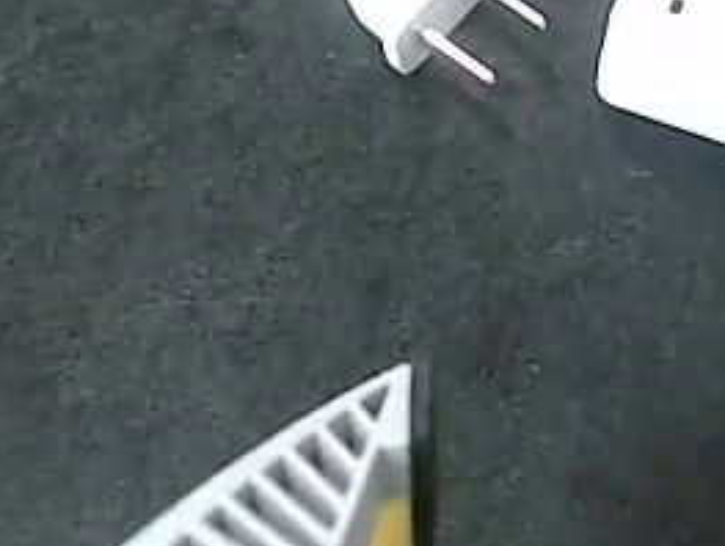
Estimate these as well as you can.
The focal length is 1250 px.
The depth of the point at (50, 506) is 19 centimeters.
Looking through the camera, the point at (219, 37) is about 21 centimeters away.
The point at (662, 536) lies at roughly 18 centimeters from the camera.
The camera sees the point at (447, 503) at a depth of 18 centimeters.
